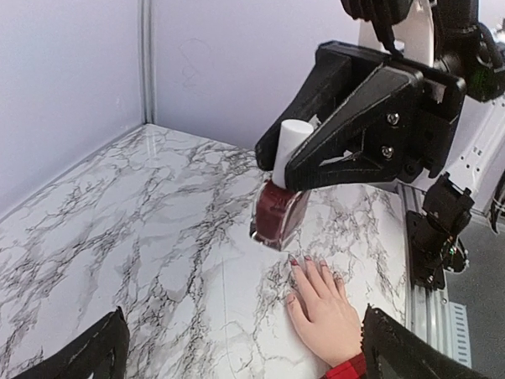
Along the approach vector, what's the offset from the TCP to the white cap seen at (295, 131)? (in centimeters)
5.9 cm.
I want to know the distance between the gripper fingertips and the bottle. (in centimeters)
6.1 cm.
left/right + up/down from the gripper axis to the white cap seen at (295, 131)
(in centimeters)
2.3 cm right / 5.7 cm up.
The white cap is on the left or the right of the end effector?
Right.
